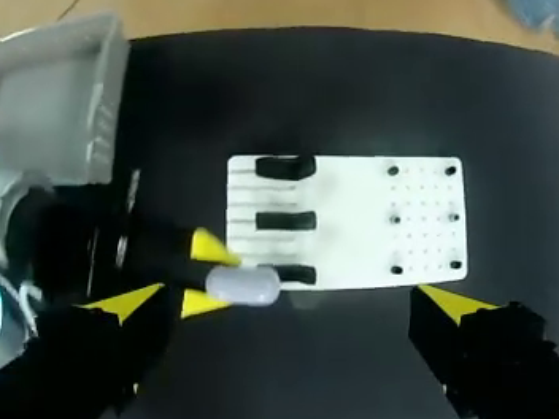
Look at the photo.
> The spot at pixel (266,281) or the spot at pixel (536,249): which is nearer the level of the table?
The spot at pixel (536,249).
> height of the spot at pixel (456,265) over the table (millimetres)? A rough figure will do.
Approximately 15 millimeters.
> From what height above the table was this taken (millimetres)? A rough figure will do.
Approximately 396 millimeters.
